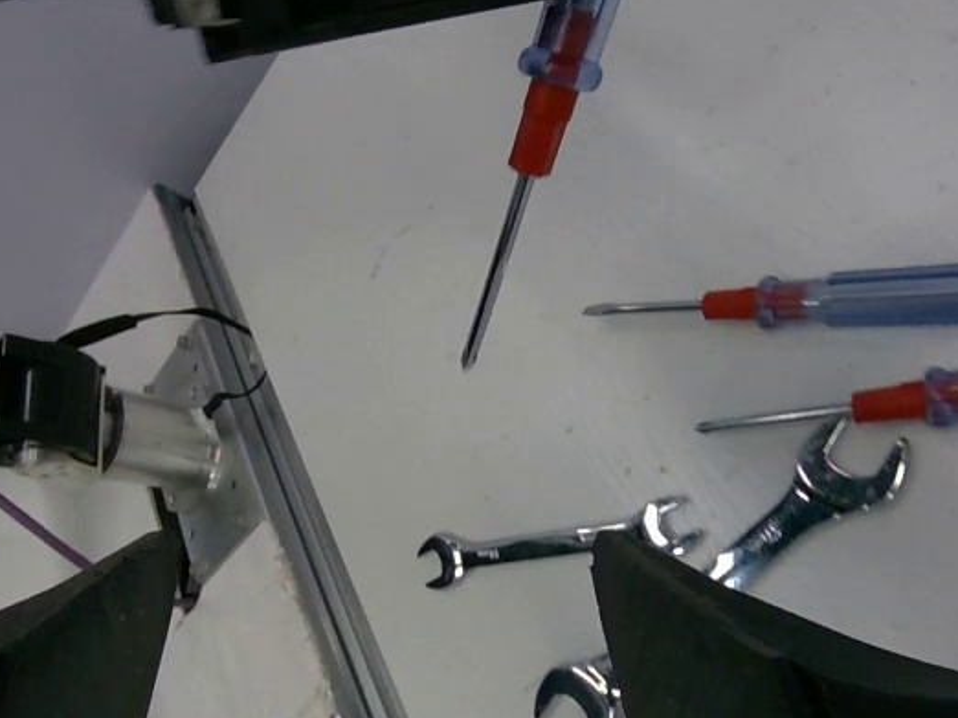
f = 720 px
Input: Are my finger tips less than 100 millimeters off from the wrench at x=824, y=493?
Output: No.
